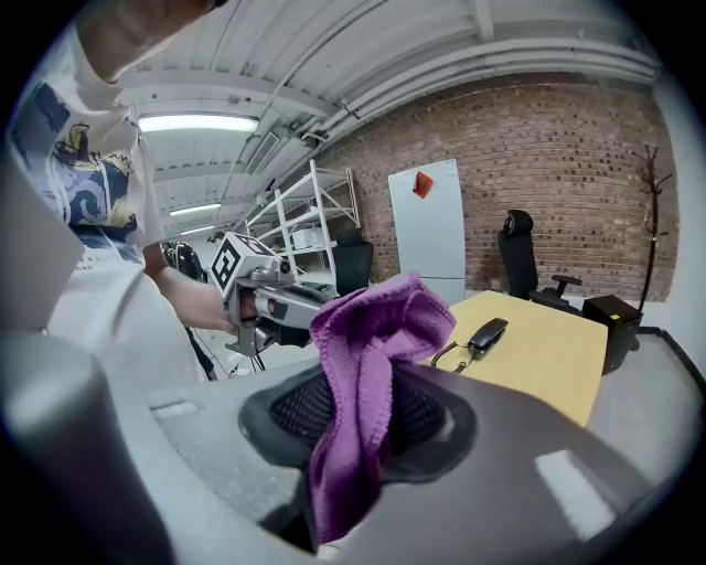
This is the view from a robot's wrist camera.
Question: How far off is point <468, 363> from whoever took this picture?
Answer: 1.2ft

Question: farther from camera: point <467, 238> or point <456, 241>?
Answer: point <467, 238>

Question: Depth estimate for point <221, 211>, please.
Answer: 12.3ft

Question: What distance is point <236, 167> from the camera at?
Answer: 7.4ft

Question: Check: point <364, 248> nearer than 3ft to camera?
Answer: nope

